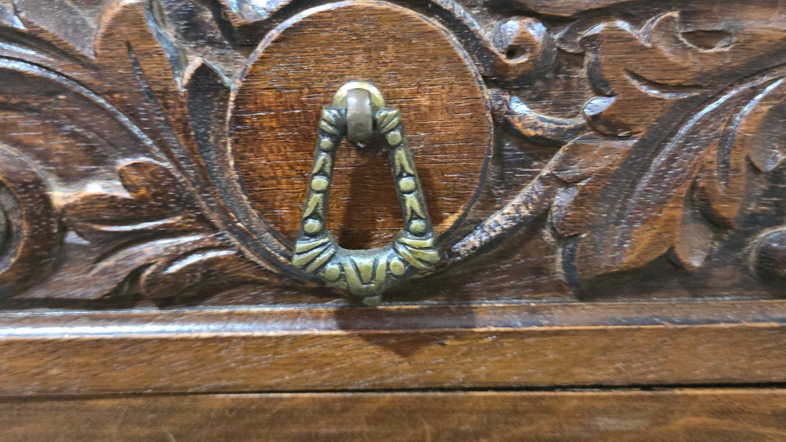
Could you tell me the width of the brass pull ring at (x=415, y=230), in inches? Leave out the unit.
1.2
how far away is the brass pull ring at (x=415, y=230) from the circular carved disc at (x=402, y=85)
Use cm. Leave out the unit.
4.0
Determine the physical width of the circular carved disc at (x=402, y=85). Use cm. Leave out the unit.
7.1
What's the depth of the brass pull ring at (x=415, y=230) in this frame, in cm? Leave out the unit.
22.1
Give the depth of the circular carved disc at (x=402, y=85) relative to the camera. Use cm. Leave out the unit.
23.0
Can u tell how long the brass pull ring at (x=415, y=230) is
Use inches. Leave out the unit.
2.3
